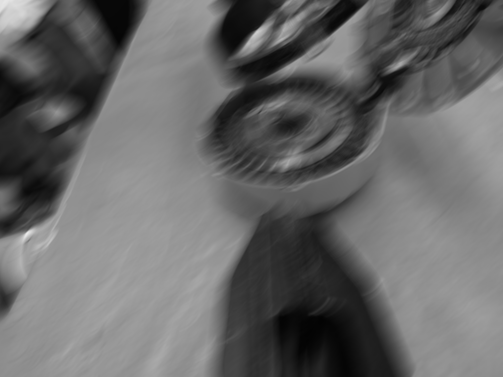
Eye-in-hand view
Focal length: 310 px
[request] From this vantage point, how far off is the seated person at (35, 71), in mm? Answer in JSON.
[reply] {"result_mm": 851}
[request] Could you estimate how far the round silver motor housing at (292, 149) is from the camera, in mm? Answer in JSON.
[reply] {"result_mm": 156}
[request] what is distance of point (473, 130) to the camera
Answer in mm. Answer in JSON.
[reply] {"result_mm": 183}
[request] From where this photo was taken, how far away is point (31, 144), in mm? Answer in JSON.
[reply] {"result_mm": 944}
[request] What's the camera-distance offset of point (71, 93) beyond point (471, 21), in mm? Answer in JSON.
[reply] {"result_mm": 758}
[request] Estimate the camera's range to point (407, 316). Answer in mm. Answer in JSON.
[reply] {"result_mm": 131}
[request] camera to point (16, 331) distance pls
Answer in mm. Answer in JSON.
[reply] {"result_mm": 158}
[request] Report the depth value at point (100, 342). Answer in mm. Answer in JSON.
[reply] {"result_mm": 149}
